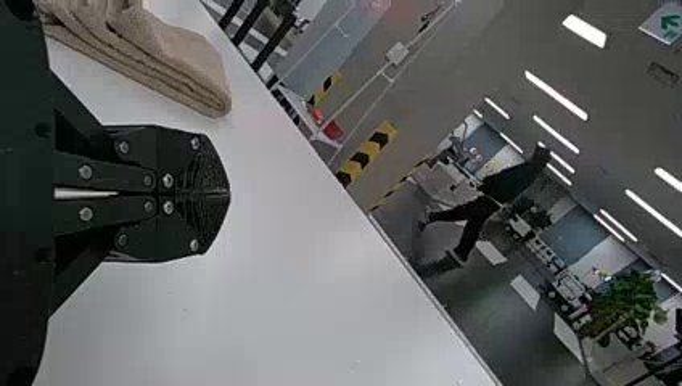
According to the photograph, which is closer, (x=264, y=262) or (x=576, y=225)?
(x=264, y=262)

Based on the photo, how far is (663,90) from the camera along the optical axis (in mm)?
3368

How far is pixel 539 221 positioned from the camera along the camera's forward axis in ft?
25.271

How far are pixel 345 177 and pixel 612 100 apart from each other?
3.940 meters

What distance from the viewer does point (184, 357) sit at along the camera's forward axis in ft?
0.694

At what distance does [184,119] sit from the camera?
1.383 feet

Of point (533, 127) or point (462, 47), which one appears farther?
point (533, 127)

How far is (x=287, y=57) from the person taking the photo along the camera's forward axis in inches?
111.65

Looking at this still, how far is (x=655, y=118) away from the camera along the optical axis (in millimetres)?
3883

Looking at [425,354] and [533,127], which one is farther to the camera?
[533,127]

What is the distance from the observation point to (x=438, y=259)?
156.66 inches

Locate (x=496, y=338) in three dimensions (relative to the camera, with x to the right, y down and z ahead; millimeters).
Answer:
(1454, 1427, 3365)

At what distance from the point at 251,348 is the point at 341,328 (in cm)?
11.0

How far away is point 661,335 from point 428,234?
6456 mm

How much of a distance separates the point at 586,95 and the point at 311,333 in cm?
580.9

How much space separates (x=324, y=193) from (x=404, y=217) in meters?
3.783

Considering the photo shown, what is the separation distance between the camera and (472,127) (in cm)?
676.9

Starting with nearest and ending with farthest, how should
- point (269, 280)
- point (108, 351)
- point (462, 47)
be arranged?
point (108, 351) → point (269, 280) → point (462, 47)

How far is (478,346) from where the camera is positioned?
9.587ft

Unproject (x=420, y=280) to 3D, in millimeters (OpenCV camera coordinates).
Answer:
(660, 792, 3097)

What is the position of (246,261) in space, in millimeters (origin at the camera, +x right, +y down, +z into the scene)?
(-90, 63, 315)

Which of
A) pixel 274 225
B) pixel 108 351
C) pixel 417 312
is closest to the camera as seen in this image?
pixel 108 351

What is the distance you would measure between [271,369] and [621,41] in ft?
14.002
